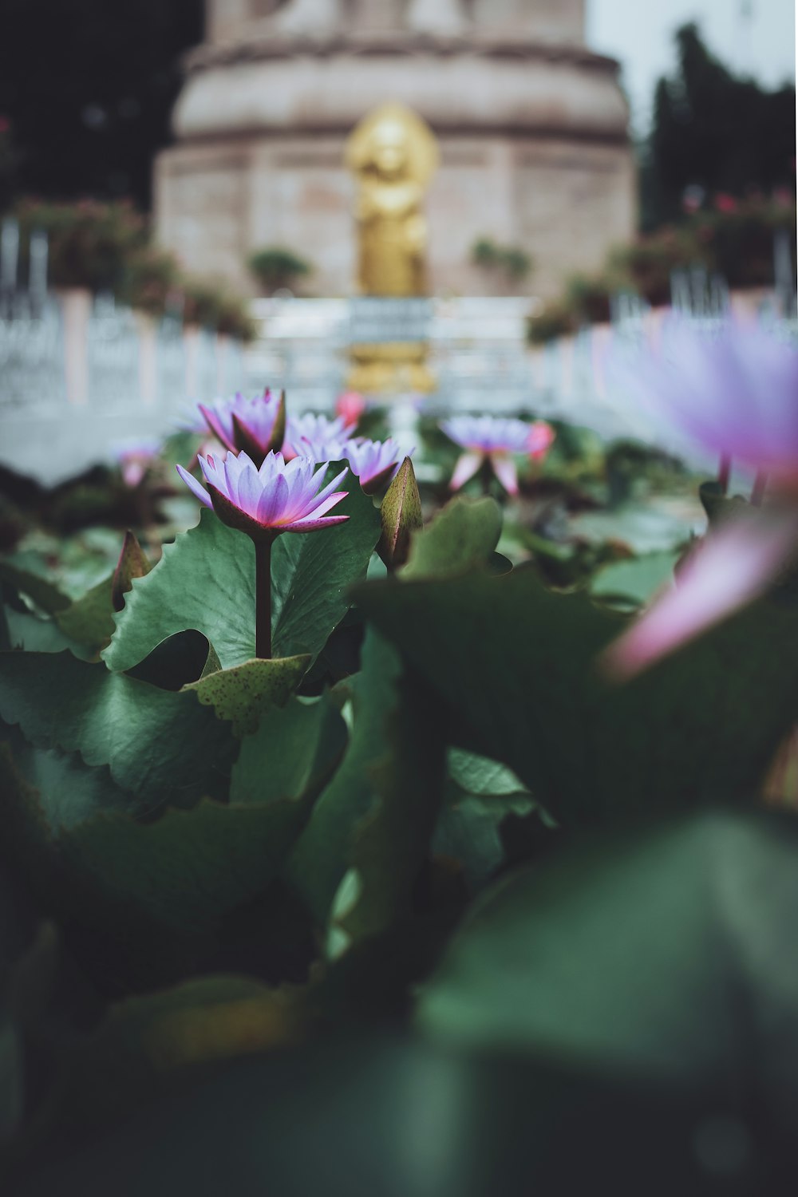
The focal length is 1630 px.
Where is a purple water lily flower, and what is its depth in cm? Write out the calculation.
Pixel: (268, 510)
Edges: (263, 460), (270, 653)
Apparent size = sqrt((270 - 263)^2 + (653 - 460)^2) = 193 px
Actual size: about 11.3 cm
Distance from the camera = focal length * actual size / apparent size = 1630 * 11.3 / 193 = 95.4 cm
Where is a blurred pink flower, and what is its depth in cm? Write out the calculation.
Pixel: (487, 447)
Edges: (441, 428), (530, 452)
Apparent size = sqrt((530 - 441)^2 + (452 - 428)^2) = 92 px
Actual size: about 9.4 cm
Distance from the camera = focal length * actual size / apparent size = 1630 * 9.4 / 92 = 166.5 cm
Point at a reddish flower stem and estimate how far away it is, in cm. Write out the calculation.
Pixel: (263, 598)
Edges: (262, 658), (265, 536)
Apparent size = sqrt((265 - 262)^2 + (658 - 536)^2) = 122 px
Actual size: about 7.2 cm
Distance from the camera = focal length * actual size / apparent size = 1630 * 7.2 / 122 = 96.2 cm
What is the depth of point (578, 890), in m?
0.715
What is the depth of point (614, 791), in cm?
78.2
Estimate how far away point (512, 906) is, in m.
0.716
